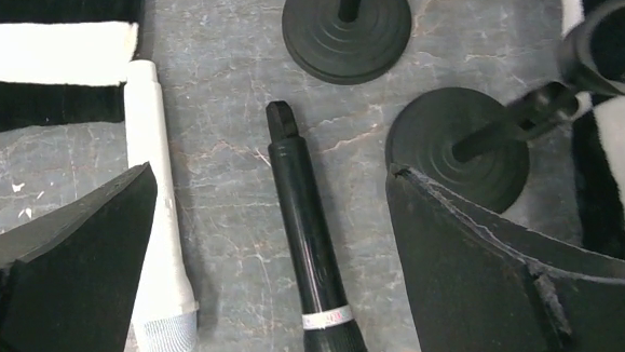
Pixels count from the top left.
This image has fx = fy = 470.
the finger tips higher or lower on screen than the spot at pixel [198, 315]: higher
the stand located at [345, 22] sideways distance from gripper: right 0.061 meters
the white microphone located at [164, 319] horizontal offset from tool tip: left 0.075 meters
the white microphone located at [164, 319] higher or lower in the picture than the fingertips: lower
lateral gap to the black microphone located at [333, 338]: right 0.041 meters
